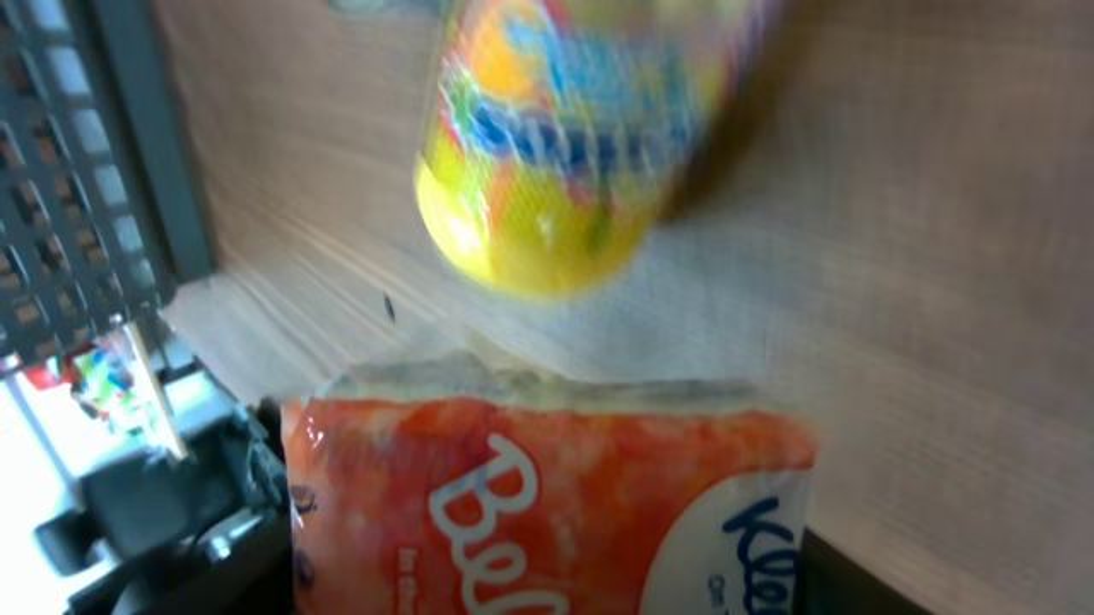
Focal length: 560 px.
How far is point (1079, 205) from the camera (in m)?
0.093
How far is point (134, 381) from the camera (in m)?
1.721
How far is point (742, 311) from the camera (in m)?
0.143
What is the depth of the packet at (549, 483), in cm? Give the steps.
Actual size ~ 6.2 cm
Edge pixels: (291, 483), (807, 483)
Apparent size = 807 - 291 = 516 px
Distance from the camera = focal length * actual size / apparent size = 560 * 6.2 / 516 = 6.7 cm
